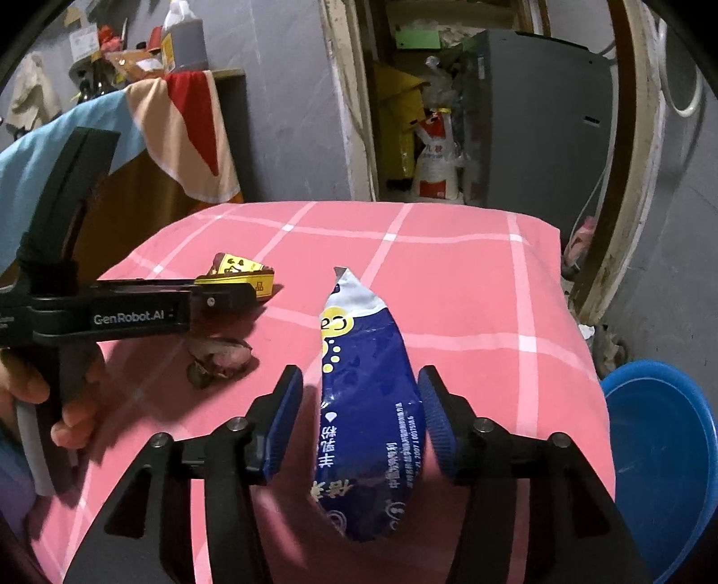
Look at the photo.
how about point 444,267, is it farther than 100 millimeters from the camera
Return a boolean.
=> true
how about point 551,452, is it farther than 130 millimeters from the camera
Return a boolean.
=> false
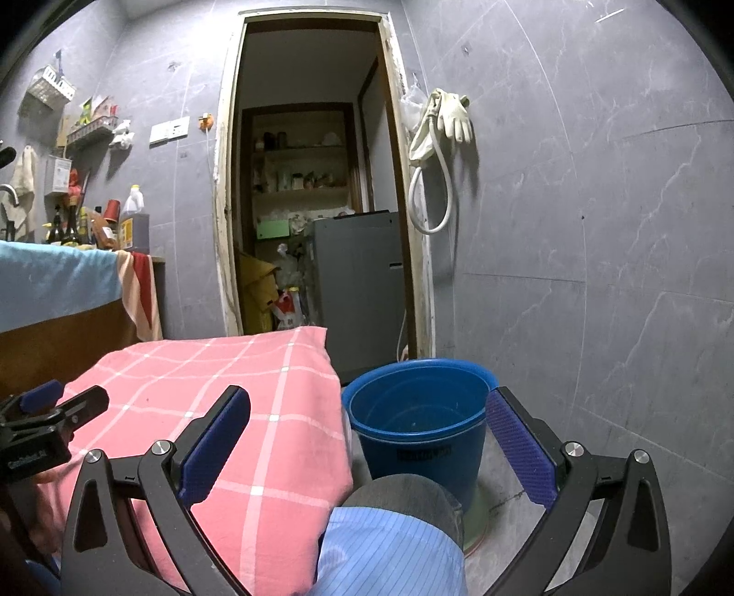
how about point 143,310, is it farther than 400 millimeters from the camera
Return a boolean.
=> true
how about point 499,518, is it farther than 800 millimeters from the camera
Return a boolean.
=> false
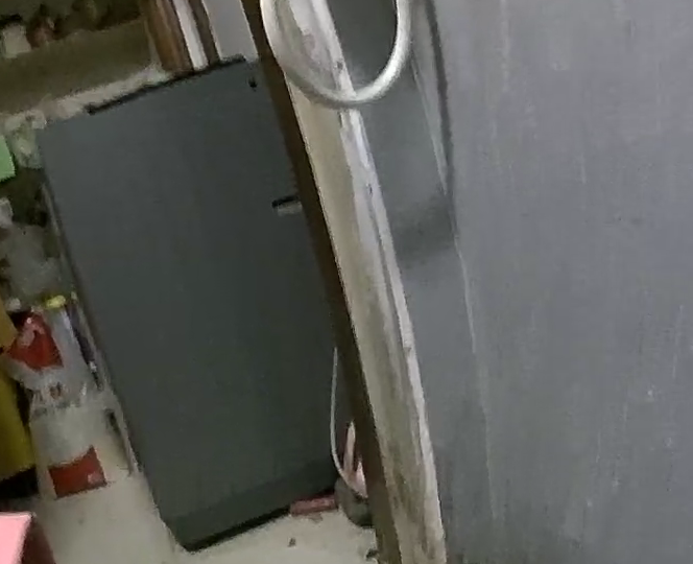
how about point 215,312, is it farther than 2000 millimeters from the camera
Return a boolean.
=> false
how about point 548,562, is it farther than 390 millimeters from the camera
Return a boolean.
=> true
